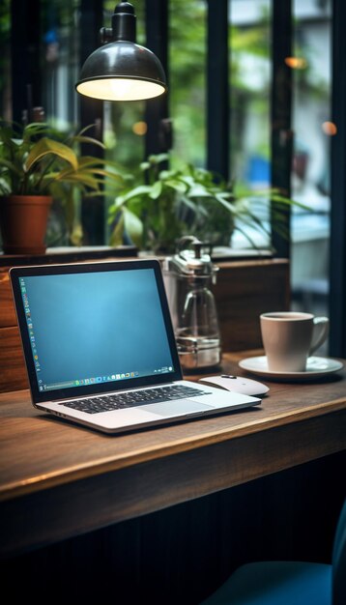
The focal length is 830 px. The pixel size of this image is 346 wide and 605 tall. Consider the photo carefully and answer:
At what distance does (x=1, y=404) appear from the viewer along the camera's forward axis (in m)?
1.70

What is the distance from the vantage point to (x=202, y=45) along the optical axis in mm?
7301

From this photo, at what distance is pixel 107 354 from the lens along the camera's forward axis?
1710mm

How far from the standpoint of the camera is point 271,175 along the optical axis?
3488mm

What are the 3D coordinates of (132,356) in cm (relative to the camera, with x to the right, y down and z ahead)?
(-8, 11, 175)

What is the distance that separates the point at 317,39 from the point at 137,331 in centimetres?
647

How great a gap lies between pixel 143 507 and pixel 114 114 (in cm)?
338

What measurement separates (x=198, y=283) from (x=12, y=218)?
1.59 ft

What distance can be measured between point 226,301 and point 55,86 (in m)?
2.73

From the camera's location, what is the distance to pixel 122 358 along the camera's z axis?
5.67ft

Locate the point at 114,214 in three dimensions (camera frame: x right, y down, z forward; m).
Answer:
(-0.18, -0.27, 2.52)

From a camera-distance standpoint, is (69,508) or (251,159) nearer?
(69,508)

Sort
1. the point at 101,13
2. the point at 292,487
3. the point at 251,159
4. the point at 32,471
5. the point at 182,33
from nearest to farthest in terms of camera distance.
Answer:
1. the point at 32,471
2. the point at 292,487
3. the point at 101,13
4. the point at 182,33
5. the point at 251,159

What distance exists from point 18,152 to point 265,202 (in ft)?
3.90

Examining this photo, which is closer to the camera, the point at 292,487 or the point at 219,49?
the point at 292,487

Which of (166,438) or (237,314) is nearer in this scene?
(166,438)

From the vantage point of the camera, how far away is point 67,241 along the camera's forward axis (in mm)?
2430

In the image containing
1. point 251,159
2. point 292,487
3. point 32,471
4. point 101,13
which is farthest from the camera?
point 251,159

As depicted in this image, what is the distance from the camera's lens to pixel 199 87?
25.8ft

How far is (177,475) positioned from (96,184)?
966 millimetres

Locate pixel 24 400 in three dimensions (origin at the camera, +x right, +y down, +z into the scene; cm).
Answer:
(-31, 21, 174)

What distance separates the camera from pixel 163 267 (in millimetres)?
2104

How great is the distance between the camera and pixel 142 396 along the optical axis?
1.65 meters
